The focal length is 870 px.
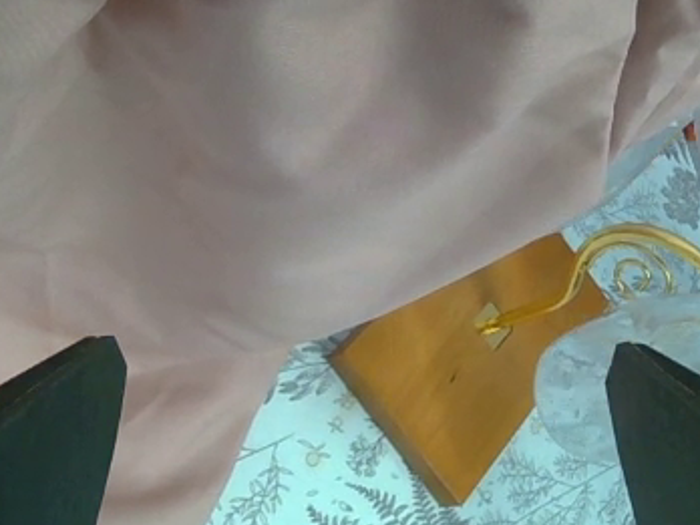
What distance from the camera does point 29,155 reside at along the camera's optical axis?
22.1 centimetres

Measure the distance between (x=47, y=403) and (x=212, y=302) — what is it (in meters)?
0.199

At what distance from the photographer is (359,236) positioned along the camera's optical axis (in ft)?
0.799

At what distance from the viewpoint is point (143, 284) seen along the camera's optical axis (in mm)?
330

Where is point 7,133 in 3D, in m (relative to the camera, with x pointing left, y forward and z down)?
(0.078, 0.198, -0.029)

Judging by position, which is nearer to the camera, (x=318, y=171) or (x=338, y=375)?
(x=318, y=171)

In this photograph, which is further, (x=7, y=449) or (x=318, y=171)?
(x=318, y=171)

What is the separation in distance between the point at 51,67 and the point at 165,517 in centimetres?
27.3

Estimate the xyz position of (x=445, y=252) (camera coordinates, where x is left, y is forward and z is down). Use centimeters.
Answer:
(-3.0, 27.3, -0.3)

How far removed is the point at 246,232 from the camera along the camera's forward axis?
0.782 ft

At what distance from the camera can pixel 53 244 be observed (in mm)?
287

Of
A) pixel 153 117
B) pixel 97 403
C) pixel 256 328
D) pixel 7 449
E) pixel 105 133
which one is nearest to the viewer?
pixel 7 449

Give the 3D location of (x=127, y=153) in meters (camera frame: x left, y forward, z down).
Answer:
(0.063, 0.250, -0.031)

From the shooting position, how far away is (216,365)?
0.441 metres

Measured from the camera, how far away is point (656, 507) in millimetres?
125

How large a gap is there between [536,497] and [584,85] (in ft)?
1.414

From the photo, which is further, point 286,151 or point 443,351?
point 443,351

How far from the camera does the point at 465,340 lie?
557mm

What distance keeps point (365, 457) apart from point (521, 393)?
12.3cm

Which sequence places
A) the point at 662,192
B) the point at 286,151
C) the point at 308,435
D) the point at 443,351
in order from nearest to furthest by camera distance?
the point at 286,151 → the point at 308,435 → the point at 443,351 → the point at 662,192

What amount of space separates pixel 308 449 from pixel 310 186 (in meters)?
0.318

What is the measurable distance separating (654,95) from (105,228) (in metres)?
0.180

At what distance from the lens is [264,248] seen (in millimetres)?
243
